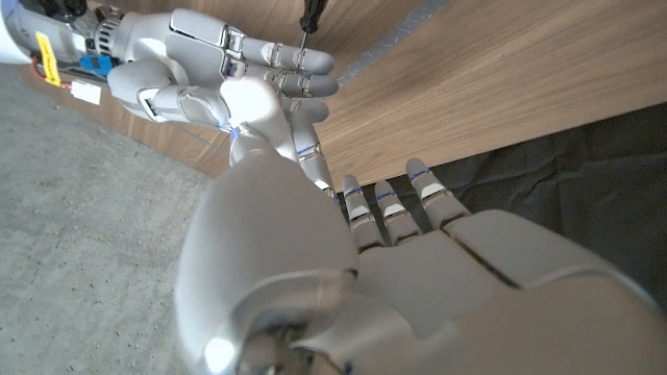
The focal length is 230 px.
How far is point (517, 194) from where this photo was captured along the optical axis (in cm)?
36.6

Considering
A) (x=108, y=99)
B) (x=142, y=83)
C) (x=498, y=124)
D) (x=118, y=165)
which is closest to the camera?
(x=142, y=83)

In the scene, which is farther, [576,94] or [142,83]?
[576,94]

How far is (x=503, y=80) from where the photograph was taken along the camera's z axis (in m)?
0.301

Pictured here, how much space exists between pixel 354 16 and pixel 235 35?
14.8cm

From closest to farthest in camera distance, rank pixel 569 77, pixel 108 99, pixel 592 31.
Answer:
pixel 592 31, pixel 569 77, pixel 108 99

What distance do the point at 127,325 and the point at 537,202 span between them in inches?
37.35

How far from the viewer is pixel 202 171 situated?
33.42 inches

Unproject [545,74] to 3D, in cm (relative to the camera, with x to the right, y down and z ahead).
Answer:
(26.5, -13.4, 28.3)

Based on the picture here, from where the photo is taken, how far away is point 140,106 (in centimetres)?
16.3

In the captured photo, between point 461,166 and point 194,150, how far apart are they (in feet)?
2.361

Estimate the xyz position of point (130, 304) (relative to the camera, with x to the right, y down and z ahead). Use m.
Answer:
(-0.541, 0.280, 0.635)

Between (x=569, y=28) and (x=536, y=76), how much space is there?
0.173 ft

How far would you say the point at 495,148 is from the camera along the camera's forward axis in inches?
15.80

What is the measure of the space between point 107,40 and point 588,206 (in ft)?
1.816

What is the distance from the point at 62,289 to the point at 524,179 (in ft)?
3.293

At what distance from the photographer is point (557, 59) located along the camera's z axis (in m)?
0.268

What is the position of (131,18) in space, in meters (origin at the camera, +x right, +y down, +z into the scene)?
(-0.168, -0.138, 0.198)

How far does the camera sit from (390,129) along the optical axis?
1.376ft

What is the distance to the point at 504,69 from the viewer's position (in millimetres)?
289

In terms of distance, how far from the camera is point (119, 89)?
0.160m

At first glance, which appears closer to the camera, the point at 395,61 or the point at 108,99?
the point at 395,61

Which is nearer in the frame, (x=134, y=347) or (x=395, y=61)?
(x=395, y=61)
